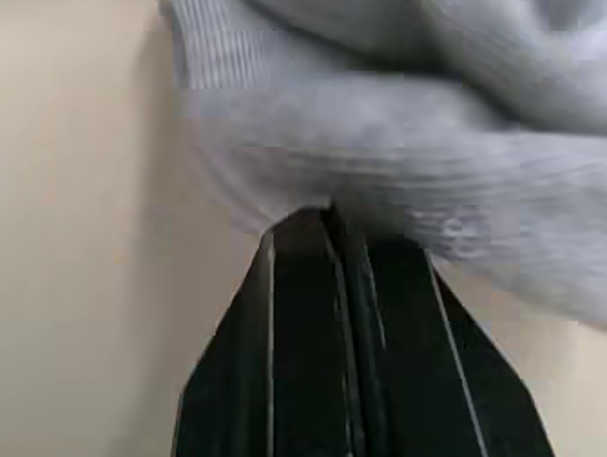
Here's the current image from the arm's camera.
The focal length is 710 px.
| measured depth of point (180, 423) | 0.06 metres |
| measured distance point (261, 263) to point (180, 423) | 0.02 metres |
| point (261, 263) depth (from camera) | 0.07 metres |
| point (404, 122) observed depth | 0.08 metres |
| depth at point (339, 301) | 0.07 metres |
